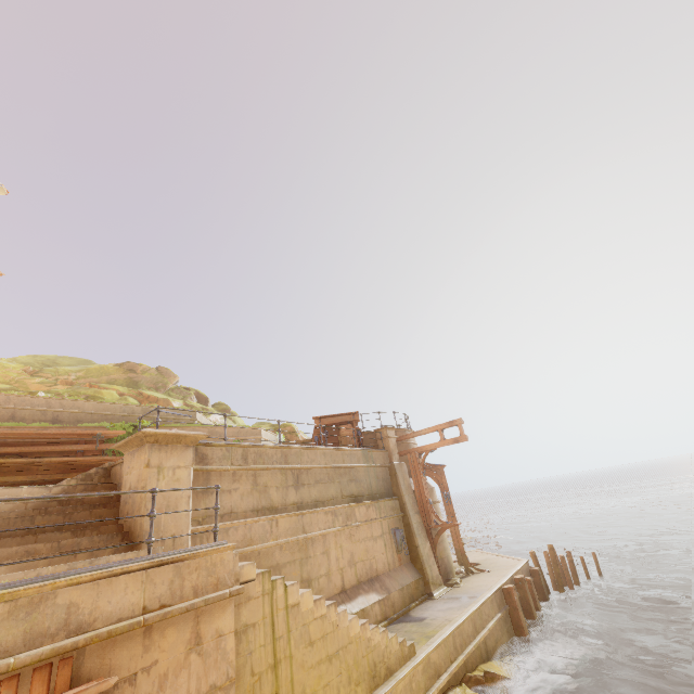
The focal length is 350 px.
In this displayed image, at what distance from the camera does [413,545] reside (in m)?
14.6

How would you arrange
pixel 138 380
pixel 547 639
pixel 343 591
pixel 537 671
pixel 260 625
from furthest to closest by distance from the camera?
pixel 138 380
pixel 547 639
pixel 537 671
pixel 343 591
pixel 260 625

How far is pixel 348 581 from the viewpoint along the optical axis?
11539 mm

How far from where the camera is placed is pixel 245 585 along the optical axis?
245 inches

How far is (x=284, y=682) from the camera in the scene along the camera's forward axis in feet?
20.0

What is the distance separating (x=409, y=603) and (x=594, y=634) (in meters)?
8.12

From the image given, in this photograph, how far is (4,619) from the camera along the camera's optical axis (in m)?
3.91

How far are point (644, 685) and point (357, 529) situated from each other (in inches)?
373

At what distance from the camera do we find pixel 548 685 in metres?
11.2

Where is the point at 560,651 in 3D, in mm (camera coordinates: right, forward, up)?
(8132, 13242, -11608)

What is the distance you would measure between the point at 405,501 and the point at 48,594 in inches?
525

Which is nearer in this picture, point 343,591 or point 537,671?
point 343,591

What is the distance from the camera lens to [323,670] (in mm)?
6758

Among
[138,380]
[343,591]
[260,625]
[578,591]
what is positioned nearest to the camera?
[260,625]

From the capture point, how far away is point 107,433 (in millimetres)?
14117

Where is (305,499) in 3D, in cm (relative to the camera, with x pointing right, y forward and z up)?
(-141, 1168, -513)

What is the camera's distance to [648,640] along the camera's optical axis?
12.9 metres

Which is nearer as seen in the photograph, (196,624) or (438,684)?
(196,624)

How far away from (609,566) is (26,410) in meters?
34.2

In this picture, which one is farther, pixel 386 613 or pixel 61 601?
pixel 386 613

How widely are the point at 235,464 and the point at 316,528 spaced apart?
3543 millimetres

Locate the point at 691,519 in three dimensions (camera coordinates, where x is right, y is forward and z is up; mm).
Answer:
(33920, 34188, -17040)

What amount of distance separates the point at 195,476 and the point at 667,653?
16760 mm
